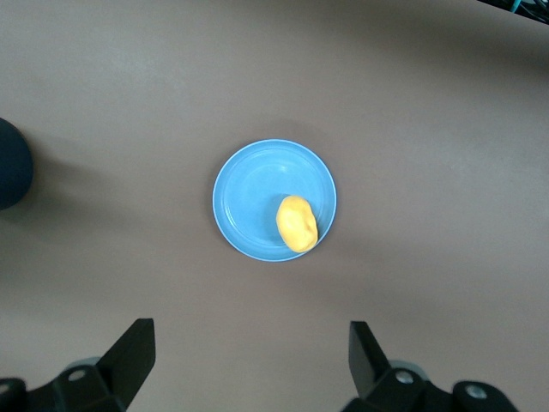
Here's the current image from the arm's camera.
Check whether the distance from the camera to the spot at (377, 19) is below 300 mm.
nope
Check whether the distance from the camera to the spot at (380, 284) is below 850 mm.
yep
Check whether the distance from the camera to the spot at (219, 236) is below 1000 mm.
yep
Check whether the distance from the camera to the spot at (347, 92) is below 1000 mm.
yep
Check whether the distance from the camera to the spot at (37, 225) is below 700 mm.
yep
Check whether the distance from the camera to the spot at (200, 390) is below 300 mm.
nope
